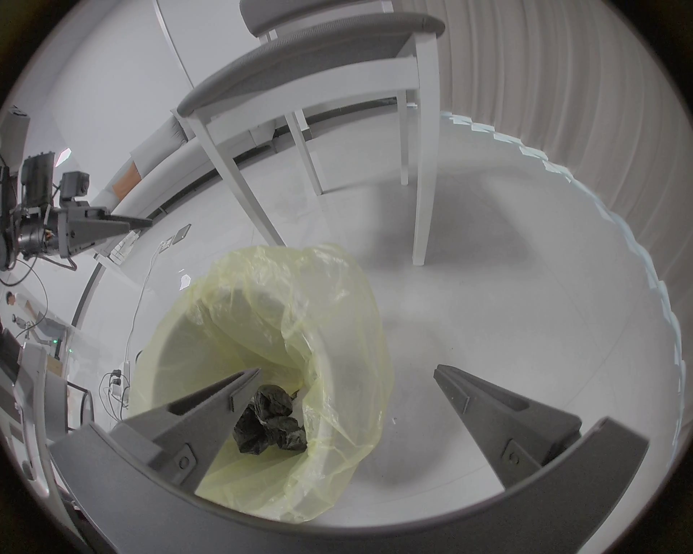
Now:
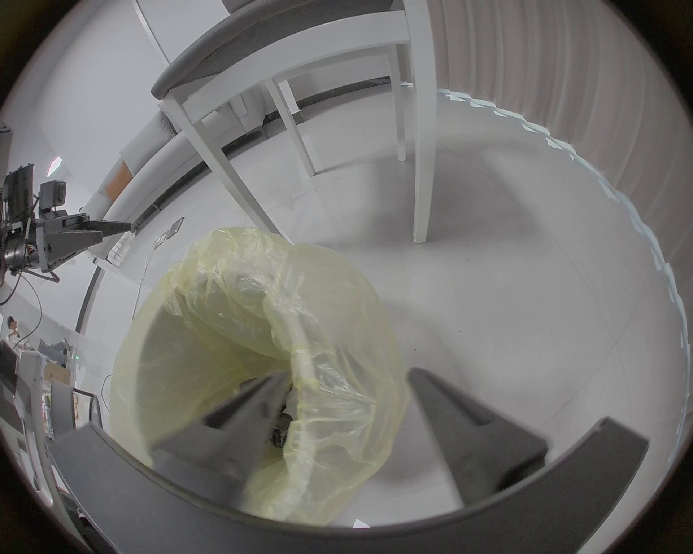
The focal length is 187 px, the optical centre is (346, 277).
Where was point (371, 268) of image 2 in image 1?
[373, 287]
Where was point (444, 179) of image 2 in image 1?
[443, 204]
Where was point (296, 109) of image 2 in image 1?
[305, 126]
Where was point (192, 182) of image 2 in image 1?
[200, 189]
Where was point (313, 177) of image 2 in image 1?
[319, 197]
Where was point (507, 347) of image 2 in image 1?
[496, 364]
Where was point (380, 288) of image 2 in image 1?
[380, 306]
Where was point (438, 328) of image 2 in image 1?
[432, 345]
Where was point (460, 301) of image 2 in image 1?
[454, 321]
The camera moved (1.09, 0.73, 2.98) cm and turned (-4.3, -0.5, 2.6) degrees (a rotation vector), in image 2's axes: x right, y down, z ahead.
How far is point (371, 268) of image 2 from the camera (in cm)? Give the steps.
In image 1: (373, 287)
Lens distortion: small
With the camera's turn undone = (373, 287) rotated by (4.3, 0.5, -2.6) degrees = (375, 272)
Disparity in x = 375 - 371 = 4 px, too small to triangulate
Depth by eye ~ 38.9 cm
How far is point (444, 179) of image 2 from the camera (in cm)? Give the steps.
In image 1: (443, 204)
Lens distortion: too large to triangulate
Depth by eye ~ 47.2 cm
